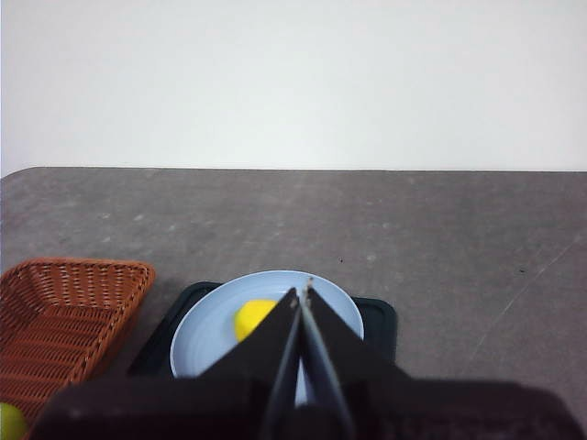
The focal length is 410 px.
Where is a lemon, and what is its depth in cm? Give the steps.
Location: (253, 311)
Opposite edges: (234, 330), (265, 299)
Apparent span = √((265 − 234)² + (330 − 299)²) = 44 px
Physical span ≈ 4.4 cm
Distance = focal length × physical span / apparent span = 410 × 4.4 / 44 = 41.0 cm
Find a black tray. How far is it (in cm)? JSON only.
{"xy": [380, 320], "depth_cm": 46.9}
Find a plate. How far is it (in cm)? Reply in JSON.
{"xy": [204, 338], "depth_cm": 45.6}
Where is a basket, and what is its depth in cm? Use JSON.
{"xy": [68, 309], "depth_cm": 51.9}
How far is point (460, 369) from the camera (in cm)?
41.2
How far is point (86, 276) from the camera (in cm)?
51.2
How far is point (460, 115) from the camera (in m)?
0.731
